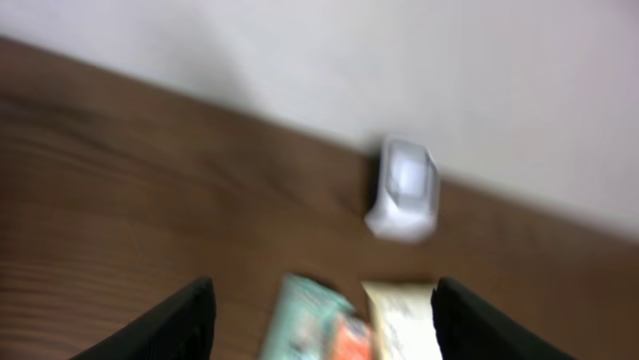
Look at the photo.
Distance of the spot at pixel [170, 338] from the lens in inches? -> 2.8 inches, roughly.
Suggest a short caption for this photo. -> Blurry gripper's view of a tabletop
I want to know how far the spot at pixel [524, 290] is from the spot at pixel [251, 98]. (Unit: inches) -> It's about 22.8 inches.
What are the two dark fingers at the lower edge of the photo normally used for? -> They are used to grip and pick up objects.
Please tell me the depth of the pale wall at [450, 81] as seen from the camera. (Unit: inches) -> 17.4 inches or so.
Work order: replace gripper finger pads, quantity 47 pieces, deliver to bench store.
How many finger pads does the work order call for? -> 47 pieces
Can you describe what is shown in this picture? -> A blurry, tilted view shows a brown wood-like surface against a pale wall, with a whitish object near the wall, some colourful items at the bottom and two dark gripper fingers.
